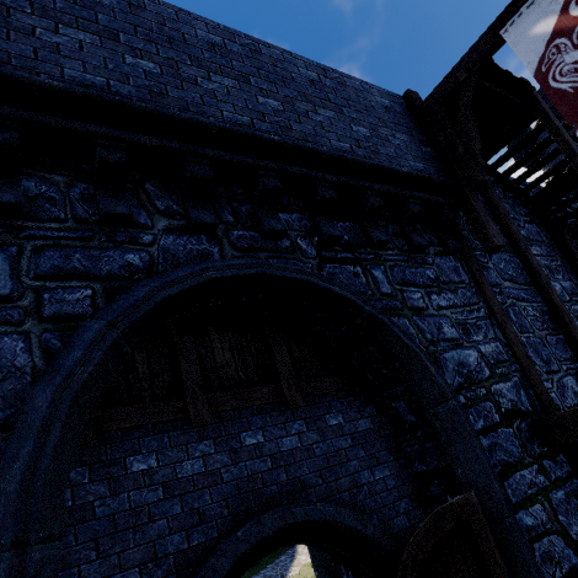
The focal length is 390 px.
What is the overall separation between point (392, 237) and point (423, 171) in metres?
1.67

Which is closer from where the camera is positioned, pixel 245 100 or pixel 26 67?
pixel 26 67

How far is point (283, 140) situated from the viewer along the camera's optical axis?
5.67 meters

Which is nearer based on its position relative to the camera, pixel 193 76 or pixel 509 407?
pixel 193 76

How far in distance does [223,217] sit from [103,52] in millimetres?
2326

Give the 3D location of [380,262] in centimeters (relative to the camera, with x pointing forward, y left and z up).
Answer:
(640, -142, 39)

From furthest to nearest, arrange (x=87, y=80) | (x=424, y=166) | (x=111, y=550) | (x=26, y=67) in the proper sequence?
1. (x=424, y=166)
2. (x=87, y=80)
3. (x=26, y=67)
4. (x=111, y=550)

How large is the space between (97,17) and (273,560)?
24.7 m

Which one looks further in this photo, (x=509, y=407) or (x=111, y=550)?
(x=509, y=407)

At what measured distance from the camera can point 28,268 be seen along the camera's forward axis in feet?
11.4

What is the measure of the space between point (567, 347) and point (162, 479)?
811 centimetres

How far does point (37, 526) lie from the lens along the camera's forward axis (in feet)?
7.77

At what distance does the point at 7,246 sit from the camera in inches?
137

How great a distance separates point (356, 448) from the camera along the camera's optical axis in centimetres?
549

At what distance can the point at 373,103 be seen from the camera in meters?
8.11

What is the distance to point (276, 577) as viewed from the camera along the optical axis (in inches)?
685

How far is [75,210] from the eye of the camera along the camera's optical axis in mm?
4036

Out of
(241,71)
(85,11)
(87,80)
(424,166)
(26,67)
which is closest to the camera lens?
(26,67)

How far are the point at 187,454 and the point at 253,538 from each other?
1.13 m

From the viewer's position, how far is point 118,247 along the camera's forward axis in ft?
13.4

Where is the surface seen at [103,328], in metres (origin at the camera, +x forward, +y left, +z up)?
(3.30, 1.62, -0.35)

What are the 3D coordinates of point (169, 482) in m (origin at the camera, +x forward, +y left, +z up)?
(3.99, 1.30, -2.09)

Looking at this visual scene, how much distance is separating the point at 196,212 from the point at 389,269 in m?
3.25
